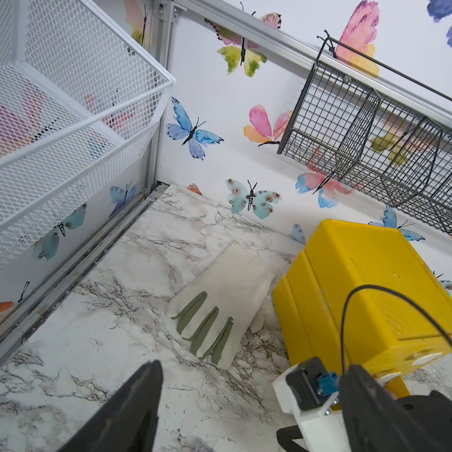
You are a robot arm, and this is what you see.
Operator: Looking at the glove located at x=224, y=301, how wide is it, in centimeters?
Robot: 14.3
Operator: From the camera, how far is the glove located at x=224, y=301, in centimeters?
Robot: 49.9
